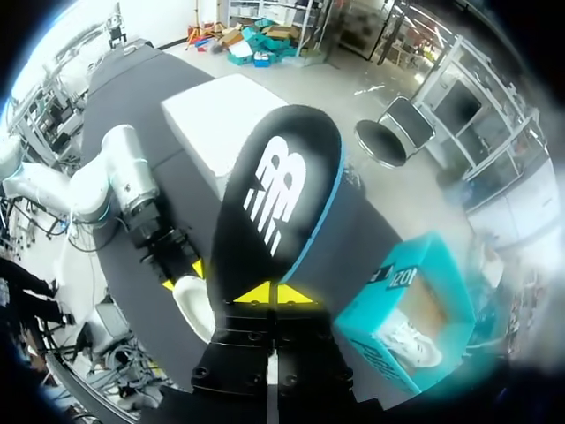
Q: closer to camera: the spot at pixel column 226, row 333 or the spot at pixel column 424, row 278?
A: The spot at pixel column 226, row 333
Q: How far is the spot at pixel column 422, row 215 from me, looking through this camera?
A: Roughly 146.8 centimetres
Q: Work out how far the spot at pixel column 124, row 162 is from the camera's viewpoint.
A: Roughly 27.3 centimetres
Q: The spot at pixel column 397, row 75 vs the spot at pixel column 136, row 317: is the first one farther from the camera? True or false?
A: True
